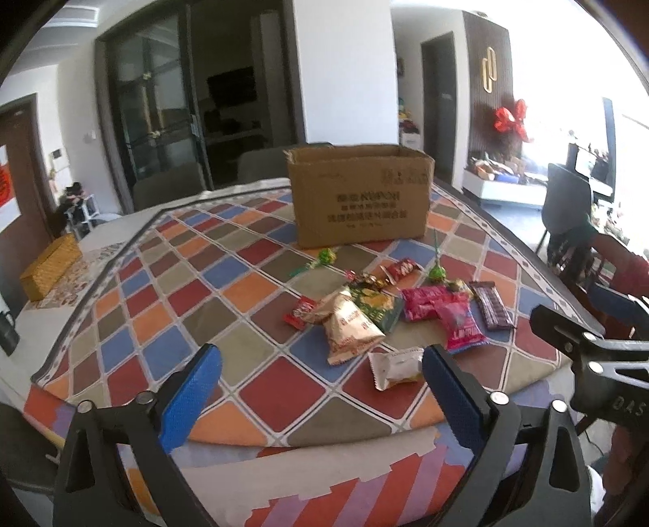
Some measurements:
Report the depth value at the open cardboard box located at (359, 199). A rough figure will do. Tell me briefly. I'd say 37 centimeters.
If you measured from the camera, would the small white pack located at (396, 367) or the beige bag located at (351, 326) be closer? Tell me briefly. The small white pack is in front.
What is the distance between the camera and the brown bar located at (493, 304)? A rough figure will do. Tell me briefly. The brown bar located at (493, 304) sits about 27 centimeters away.
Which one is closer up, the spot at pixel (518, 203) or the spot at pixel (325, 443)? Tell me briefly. The spot at pixel (325, 443), by the look of it.
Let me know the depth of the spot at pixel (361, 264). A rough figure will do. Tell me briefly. Around 38 centimeters.
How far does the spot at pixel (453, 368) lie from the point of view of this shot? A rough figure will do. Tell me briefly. Maybe 8 centimeters.
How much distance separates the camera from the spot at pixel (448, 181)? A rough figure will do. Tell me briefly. About 279 centimeters from the camera.
